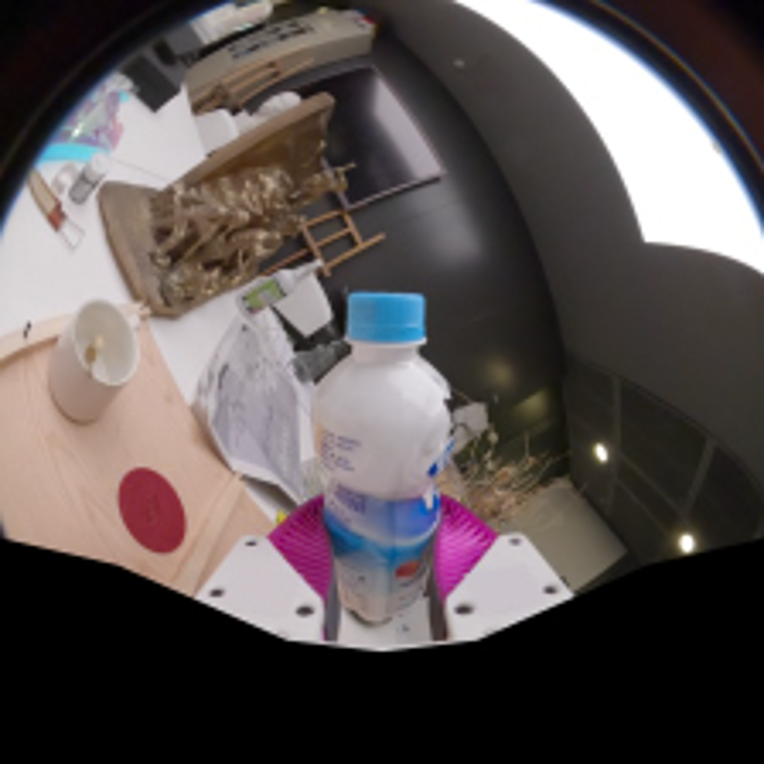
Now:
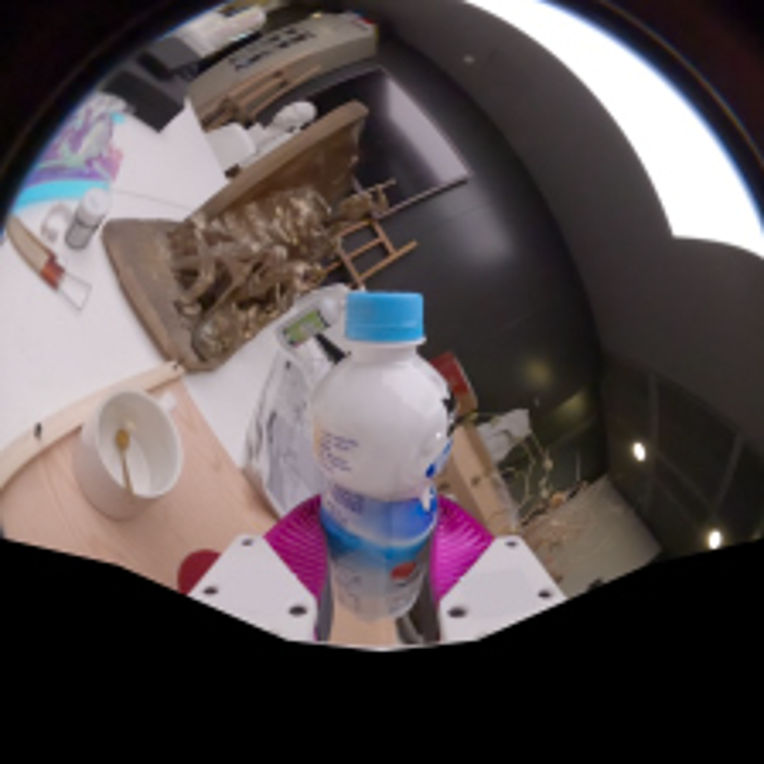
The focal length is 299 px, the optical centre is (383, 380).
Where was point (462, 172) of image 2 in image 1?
[436, 170]
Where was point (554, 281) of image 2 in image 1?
[519, 280]
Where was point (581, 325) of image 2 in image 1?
[545, 325]
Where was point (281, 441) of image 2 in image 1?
[230, 391]
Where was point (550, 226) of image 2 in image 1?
[520, 227]
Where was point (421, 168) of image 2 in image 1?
[398, 164]
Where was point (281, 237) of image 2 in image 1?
[247, 206]
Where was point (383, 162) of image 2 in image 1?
[363, 156]
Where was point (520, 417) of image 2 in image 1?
[478, 411]
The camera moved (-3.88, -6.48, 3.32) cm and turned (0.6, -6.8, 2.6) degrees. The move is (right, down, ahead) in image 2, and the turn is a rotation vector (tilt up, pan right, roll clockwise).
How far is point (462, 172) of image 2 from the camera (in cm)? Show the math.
Same point in image 1: (436, 170)
Lens distortion: too large to triangulate
Depth by eye: about 189.7 cm
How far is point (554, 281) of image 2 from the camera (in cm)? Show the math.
Same point in image 1: (519, 280)
Lens distortion: too large to triangulate
Depth by eye: about 225.1 cm
